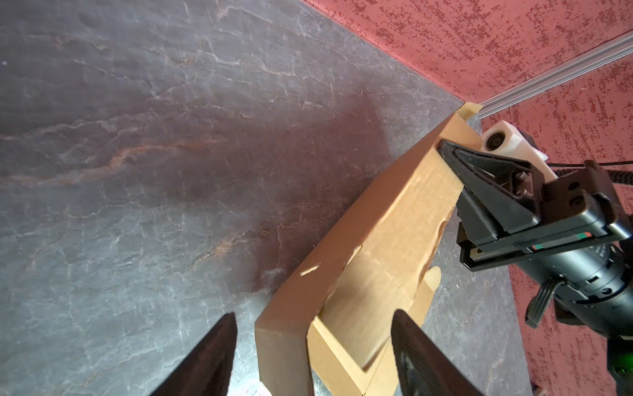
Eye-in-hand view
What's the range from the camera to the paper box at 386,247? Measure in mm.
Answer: 131 mm
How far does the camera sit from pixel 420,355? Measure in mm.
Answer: 70 mm
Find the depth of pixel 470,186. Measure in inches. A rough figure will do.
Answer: 7 in
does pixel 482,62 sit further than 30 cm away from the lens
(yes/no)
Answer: yes
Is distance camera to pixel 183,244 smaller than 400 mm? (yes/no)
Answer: yes
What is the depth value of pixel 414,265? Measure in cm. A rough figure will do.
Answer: 13 cm
